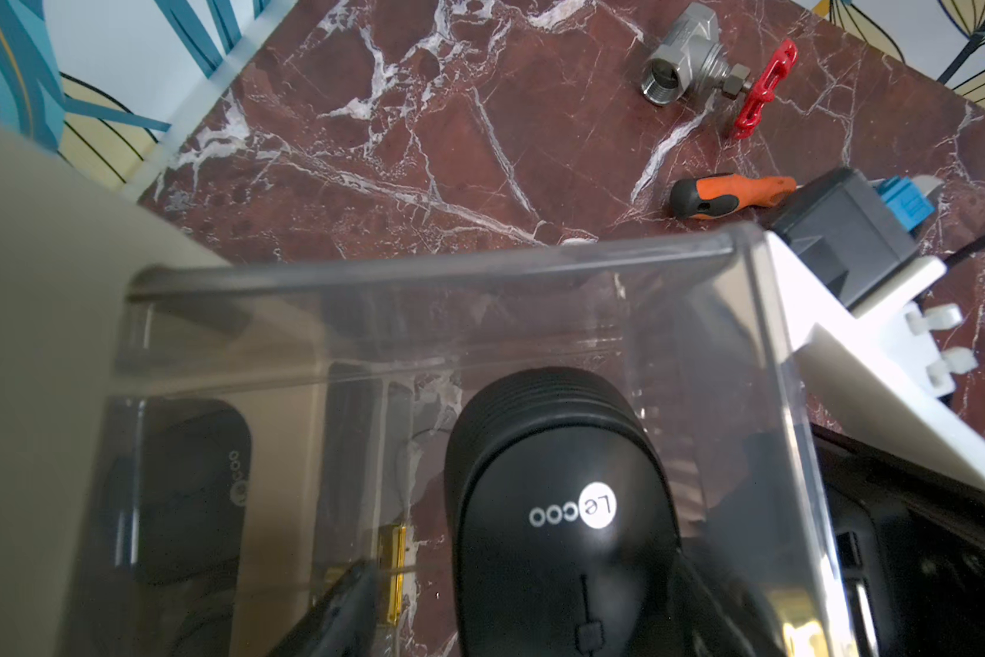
Input: How should I move — left/right, up/down — so the gripper aims at the red handwheel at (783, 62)? Answer in millimeters.
Output: 187 to the right, 133 up
Input: How should I move — left/right, up/down — so the gripper aims at the orange-handled screwdriver? Answer in millimeters.
Output: 141 to the right, 51 up
Input: What's the along-axis gap between the gripper tips and the orange-handled screwdriver? Answer in millimeters.
Output: 252
Input: find the forward offset of the red handwheel from the fingertips along the gripper's pointing direction
Answer in millimeters.
Output: 275
